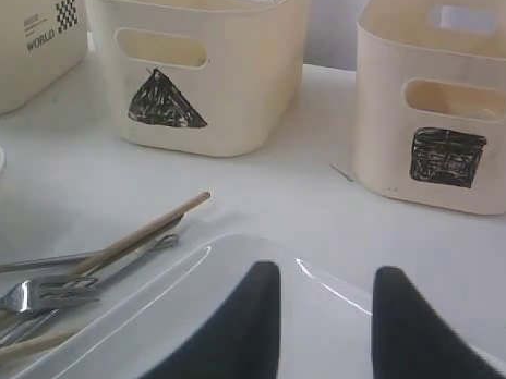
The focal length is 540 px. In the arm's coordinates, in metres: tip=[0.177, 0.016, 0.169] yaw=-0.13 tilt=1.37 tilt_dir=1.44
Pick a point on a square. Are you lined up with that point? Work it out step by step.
Square: pixel (448, 158)
Spot straight below the gripper: below the picture
Error right in the picture ≈ 0.097 m
Error up in the picture ≈ 0.256 m
Picture right, in the arm's axes = (cos(yaw), sin(yaw)) = (cos(-0.13), sin(-0.13)) = (0.992, -0.130)
Picture up, in the arm's axes = (-sin(yaw), cos(yaw)) = (0.130, 0.992)
Move = error right · picture right + error up · picture up = 0.097 · (0.992, -0.130) + 0.256 · (0.130, 0.992) = (0.130, 0.241) m
Target = tip + move = (0.177, 0.016) + (0.130, 0.241) = (0.307, 0.257) m
Distance to move = √(0.130² + 0.241²) = 0.274 m
Lined up (within 0.02 m)? 0.274 ≥ 0.02, so no
